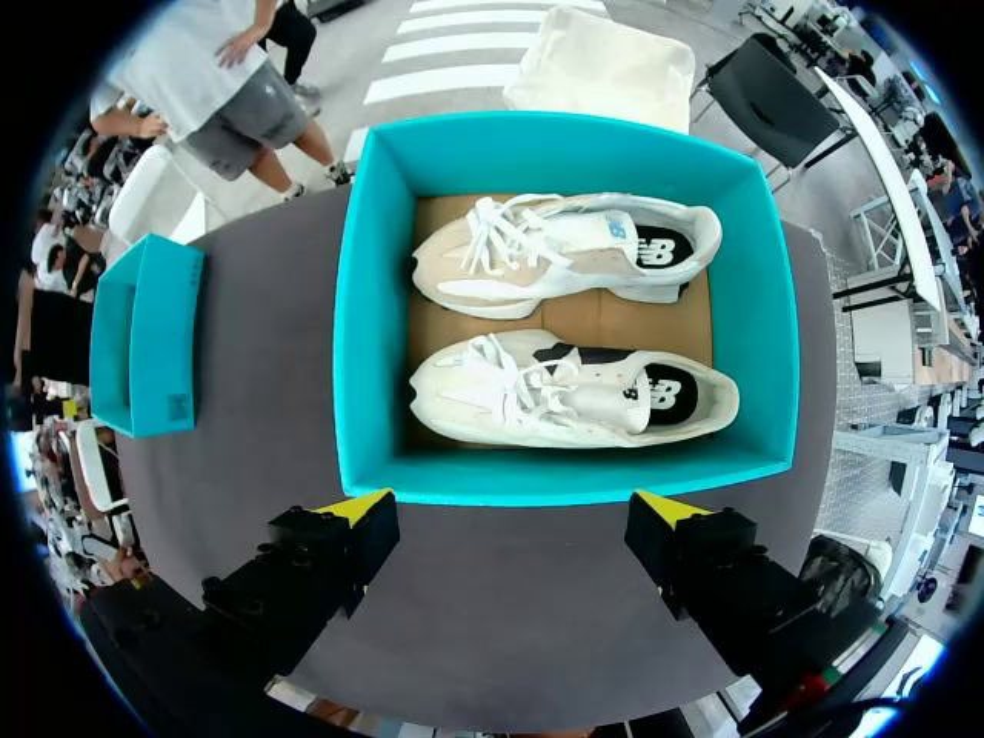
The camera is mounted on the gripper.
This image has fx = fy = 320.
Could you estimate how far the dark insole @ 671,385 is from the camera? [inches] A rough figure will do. ~11 in.
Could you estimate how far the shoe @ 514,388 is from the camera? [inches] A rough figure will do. ~10 in.
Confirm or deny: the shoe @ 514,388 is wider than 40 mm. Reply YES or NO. YES.
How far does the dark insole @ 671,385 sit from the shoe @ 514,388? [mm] ~160 mm.
